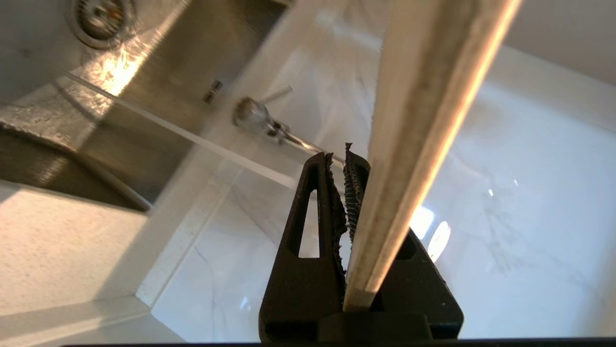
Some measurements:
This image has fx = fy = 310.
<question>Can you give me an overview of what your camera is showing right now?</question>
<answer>I'm looking at a metal sink with a drain, next to a glossy white surface with faint grey marbling. A shiny metal faucet stands by the sink, and my black gripper fingers are in front of it. A long, pale, blurry object runs up from near the fingers towards the top of the view.</answer>
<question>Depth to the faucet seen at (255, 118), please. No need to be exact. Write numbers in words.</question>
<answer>Fifty-four centimetres.</answer>
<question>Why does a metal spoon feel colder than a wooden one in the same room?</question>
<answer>Metal conducts heat away from your hand faster than wood does, so it feels colder even at the same temperature.</answer>
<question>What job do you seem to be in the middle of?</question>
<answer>I seem to be handling a long, pale object near a sink, though the exact goal isn't clear from this view.</answer>
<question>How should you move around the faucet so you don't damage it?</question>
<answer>Move slowly and leave some clearance so that neither the gripper nor the long pale object knocks against it.</answer>
